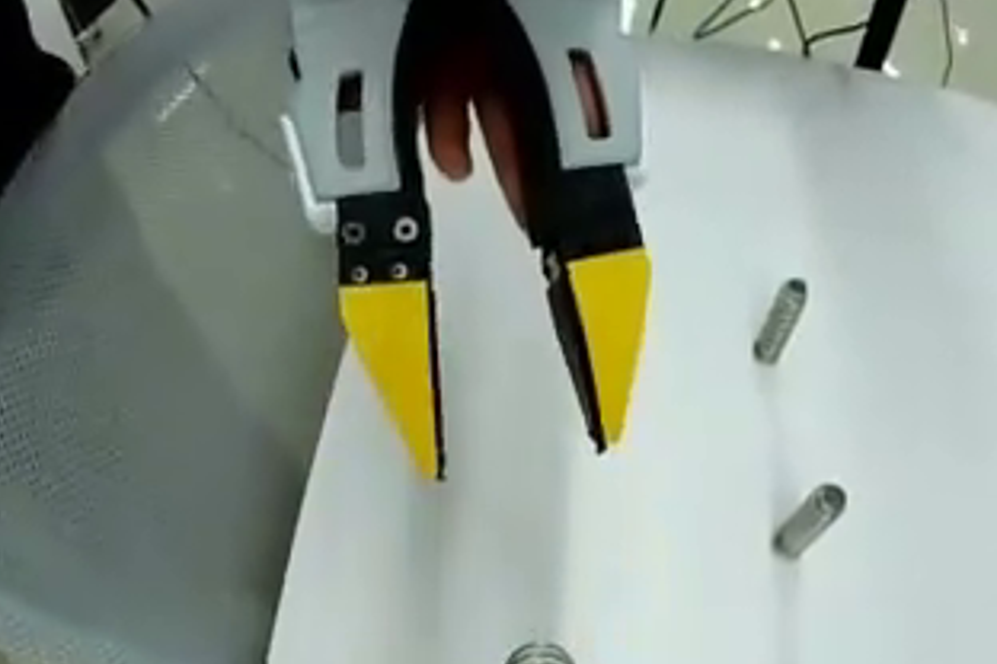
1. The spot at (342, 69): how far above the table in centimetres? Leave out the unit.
20.6
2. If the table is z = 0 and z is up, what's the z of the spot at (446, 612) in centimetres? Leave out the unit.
0.0
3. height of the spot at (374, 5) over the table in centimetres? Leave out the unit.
21.7
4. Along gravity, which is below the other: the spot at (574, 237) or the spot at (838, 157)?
spot at (838, 157)
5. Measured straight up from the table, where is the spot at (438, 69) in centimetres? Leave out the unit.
18.9
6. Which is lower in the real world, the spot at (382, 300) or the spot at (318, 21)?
spot at (382, 300)
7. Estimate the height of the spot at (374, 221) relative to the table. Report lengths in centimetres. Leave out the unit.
18.4
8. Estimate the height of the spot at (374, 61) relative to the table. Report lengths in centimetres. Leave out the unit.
20.7
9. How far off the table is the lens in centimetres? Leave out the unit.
29.2
